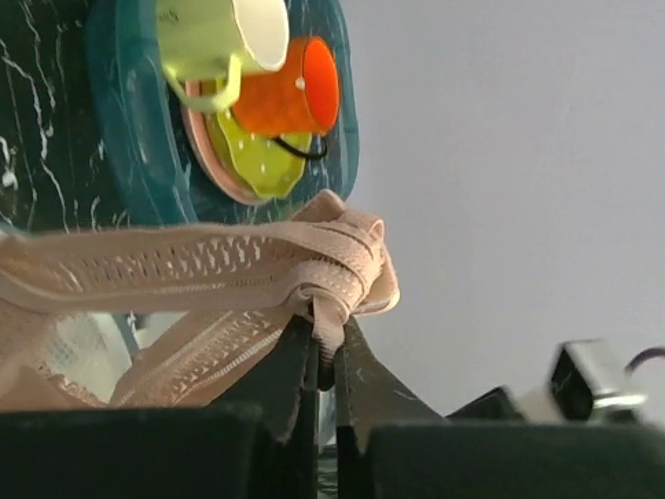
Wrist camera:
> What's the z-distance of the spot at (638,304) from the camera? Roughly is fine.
Its depth is about 76 cm.
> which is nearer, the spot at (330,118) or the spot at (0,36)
Pretty sure it's the spot at (0,36).
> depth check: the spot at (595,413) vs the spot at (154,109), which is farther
The spot at (154,109) is farther.
